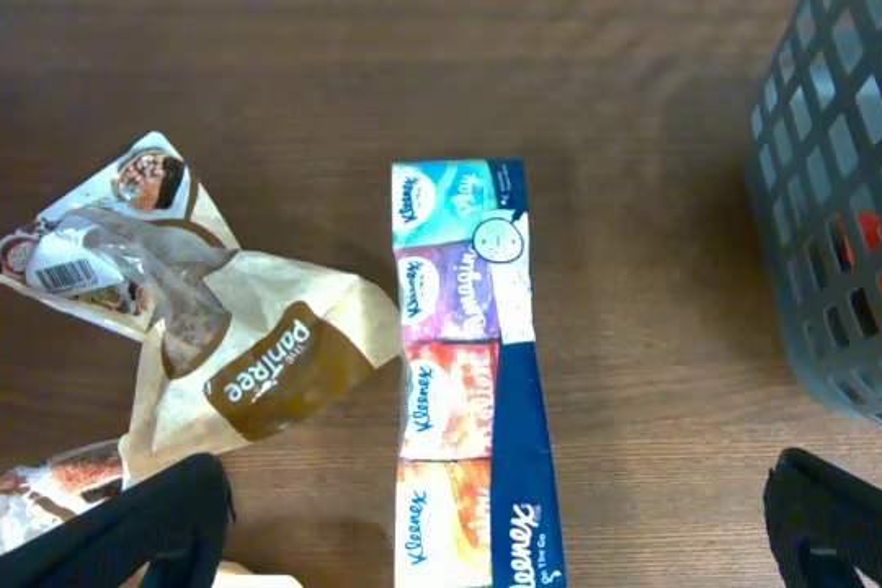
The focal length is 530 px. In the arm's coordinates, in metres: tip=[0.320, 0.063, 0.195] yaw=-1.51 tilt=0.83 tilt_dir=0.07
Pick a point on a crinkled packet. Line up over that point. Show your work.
Crinkled packet: pixel (479, 516)
Going straight down, the gripper lands at: (511, 496)
Offset right in the image ≈ -0.014 m
Offset up in the image ≈ -0.008 m
Image right, in the arm's axes = (cos(yaw), sin(yaw)) = (cos(-1.51), sin(-1.51)) = (0.061, -0.998)
Image up, in the arm's axes = (-sin(yaw), cos(yaw)) = (0.998, 0.061)
Move = offset right × image right + offset up × image up = -0.014 × (0.061, -0.998) + (-0.008) × (0.998, 0.061) = (-0.009, 0.013) m
Goal = tip + move = (0.320, 0.063) + (-0.009, 0.013) = (0.311, 0.076) m
Distance to move = √((-0.009)² + 0.013²) = 0.016 m
Already lined up (within 0.02 m)? 0.016 < 0.02, so yes
